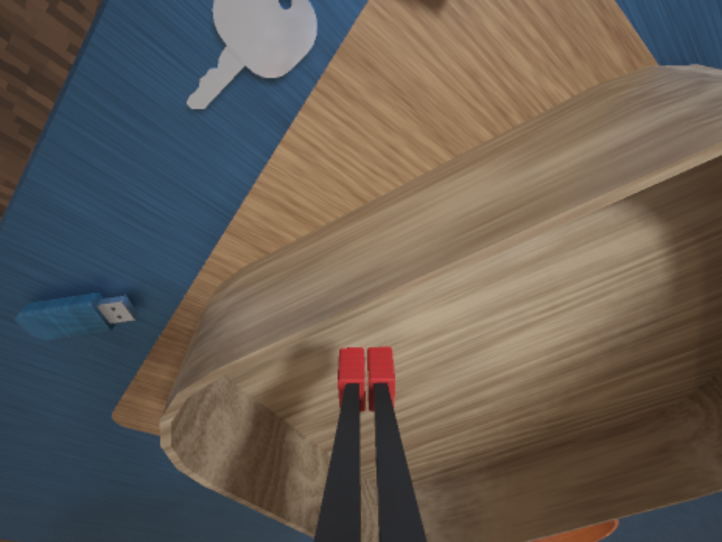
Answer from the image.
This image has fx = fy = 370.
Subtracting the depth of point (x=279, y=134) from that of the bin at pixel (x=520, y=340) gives 0.074 metres.
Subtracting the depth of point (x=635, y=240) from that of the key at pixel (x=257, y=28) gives -0.058 metres.
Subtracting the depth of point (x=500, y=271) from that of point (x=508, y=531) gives 0.094 metres.
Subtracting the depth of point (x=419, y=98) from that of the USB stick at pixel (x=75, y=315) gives 0.041 metres.
